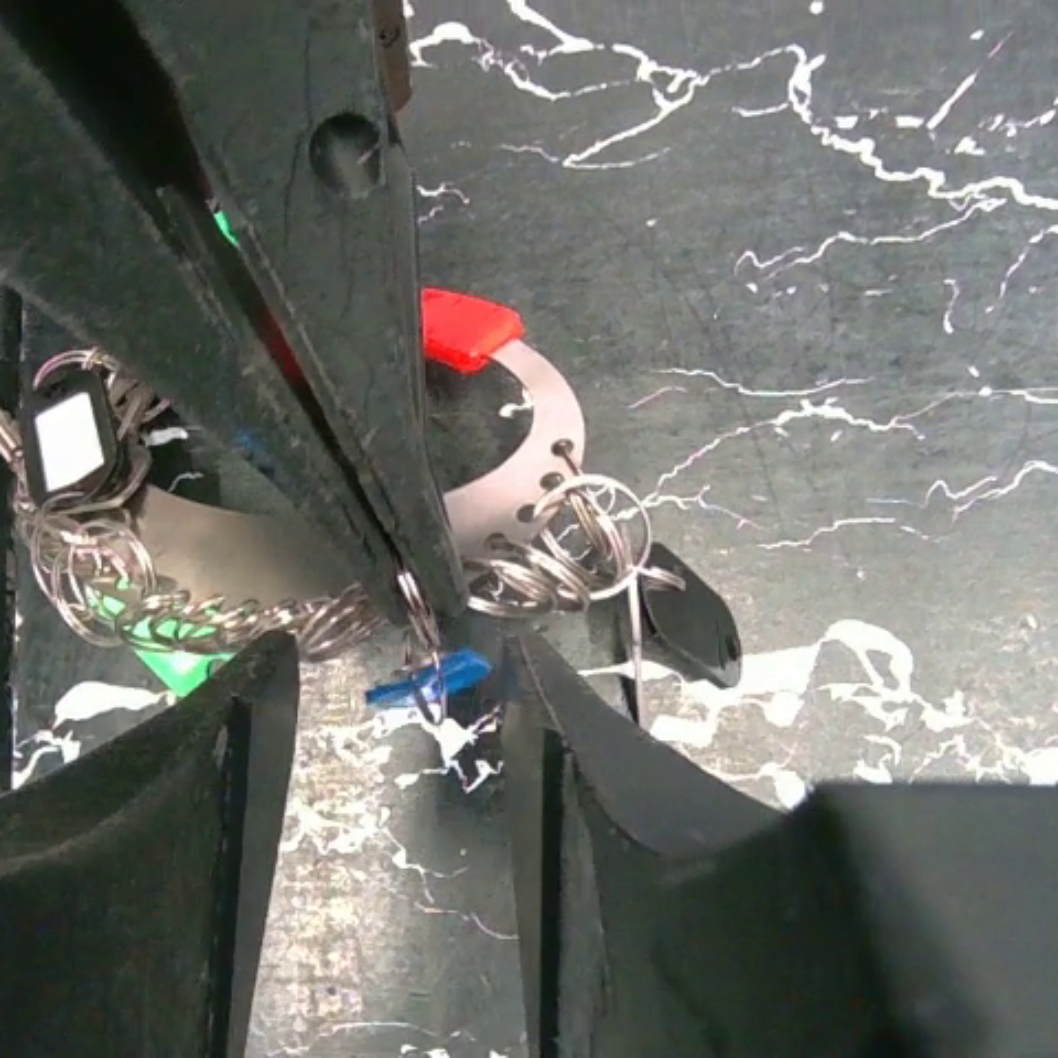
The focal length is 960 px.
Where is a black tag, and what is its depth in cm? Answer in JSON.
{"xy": [69, 430], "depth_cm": 20.3}
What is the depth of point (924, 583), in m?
0.219
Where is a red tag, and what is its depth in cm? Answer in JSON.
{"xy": [472, 325], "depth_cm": 22.1}
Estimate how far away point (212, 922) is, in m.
0.091
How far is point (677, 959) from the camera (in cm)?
5.3
